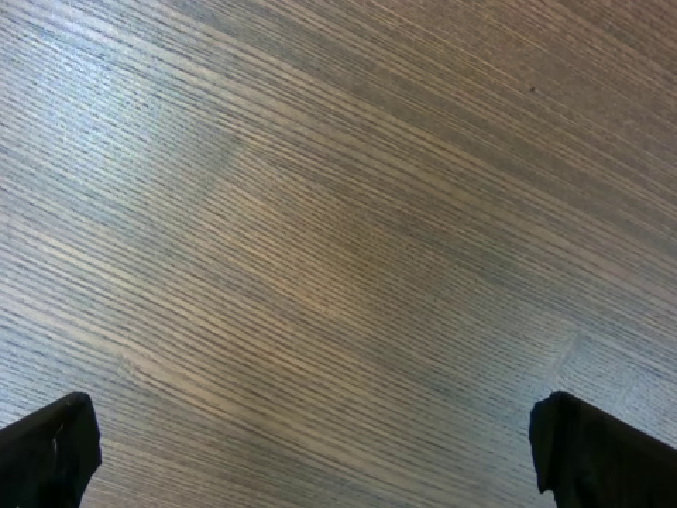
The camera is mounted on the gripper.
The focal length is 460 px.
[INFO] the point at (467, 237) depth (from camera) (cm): 18.7
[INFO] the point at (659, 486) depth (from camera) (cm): 6.5
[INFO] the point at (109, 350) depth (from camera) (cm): 17.0
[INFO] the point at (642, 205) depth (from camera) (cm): 19.8
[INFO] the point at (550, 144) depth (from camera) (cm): 18.8
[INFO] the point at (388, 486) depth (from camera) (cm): 19.5
